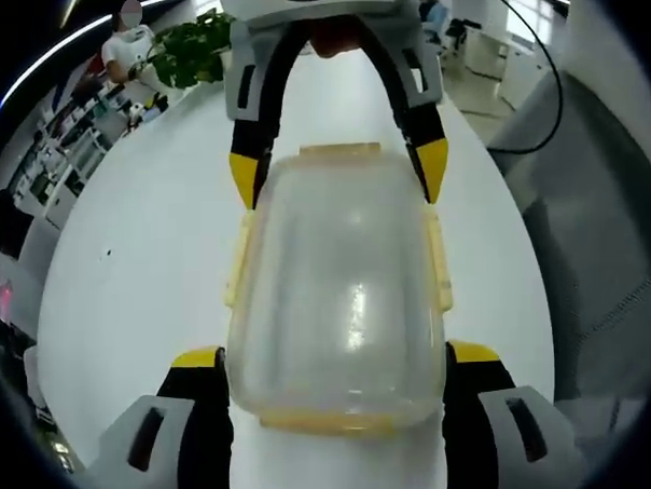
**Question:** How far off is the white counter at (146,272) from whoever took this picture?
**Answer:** Close to 222 millimetres.

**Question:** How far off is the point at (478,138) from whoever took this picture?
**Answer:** Close to 253 millimetres.

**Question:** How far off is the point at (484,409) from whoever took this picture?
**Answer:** Close to 59 millimetres.

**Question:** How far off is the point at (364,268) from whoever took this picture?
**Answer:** Close to 188 millimetres.

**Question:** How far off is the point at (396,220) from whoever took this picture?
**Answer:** Close to 201 millimetres.

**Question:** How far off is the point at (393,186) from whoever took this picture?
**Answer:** Close to 215 millimetres.

